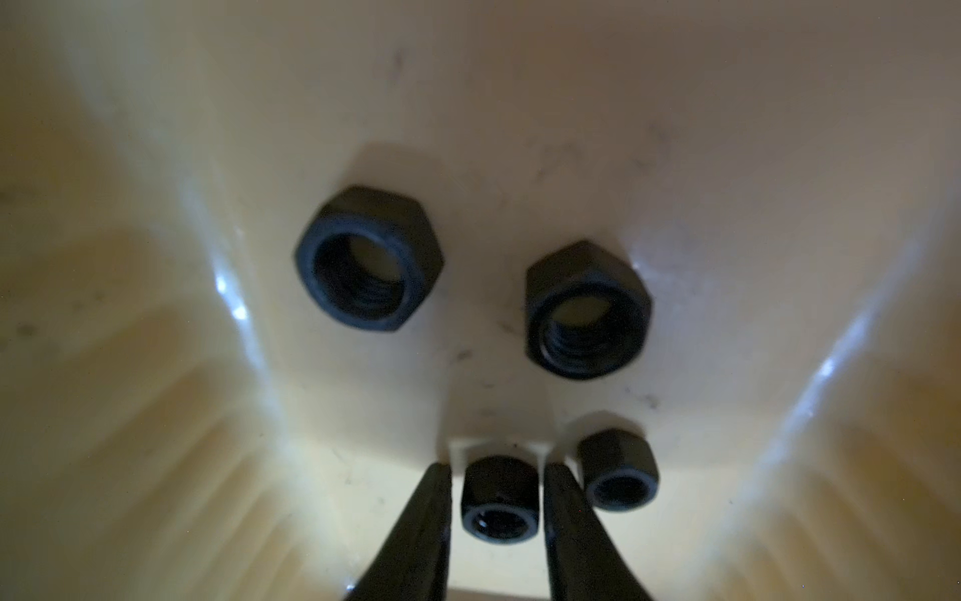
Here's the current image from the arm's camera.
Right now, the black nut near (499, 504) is 1.4 centimeters from the gripper tips.
